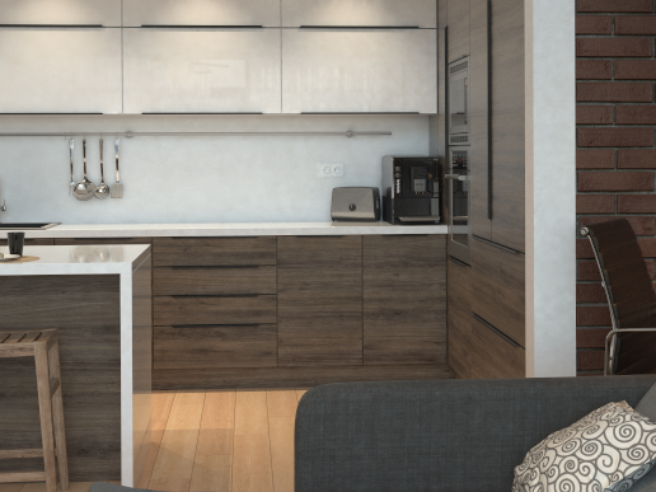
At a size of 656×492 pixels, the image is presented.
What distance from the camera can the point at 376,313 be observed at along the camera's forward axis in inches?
236

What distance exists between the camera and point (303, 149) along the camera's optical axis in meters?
6.48

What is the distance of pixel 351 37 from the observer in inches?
241

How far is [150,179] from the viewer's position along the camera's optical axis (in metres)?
6.43

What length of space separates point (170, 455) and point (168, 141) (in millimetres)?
2258

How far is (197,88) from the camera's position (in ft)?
20.0

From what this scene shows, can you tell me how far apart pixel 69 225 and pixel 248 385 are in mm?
1310

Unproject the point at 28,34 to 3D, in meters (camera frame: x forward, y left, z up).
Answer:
(6.01, 1.61, 1.13)

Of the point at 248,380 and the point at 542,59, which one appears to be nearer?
the point at 542,59

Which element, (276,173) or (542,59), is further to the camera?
(276,173)

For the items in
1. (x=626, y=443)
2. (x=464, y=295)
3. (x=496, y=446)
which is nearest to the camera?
(x=626, y=443)

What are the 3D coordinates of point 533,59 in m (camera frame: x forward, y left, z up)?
(4.12, -0.76, 0.69)

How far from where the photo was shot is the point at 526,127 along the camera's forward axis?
13.9 feet

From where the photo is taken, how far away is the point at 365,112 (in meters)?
6.16

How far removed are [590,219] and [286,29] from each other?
2.51 meters

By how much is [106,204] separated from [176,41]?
104cm

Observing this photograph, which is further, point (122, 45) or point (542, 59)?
point (122, 45)

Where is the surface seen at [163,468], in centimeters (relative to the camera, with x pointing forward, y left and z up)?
(452, 65, -87)

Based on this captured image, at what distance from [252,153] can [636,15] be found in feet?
9.29

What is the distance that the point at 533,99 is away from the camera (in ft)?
13.6

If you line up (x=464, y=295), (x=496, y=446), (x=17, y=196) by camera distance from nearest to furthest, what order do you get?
1. (x=496, y=446)
2. (x=464, y=295)
3. (x=17, y=196)

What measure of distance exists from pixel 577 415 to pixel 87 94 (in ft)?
12.8

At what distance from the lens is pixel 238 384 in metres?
6.01
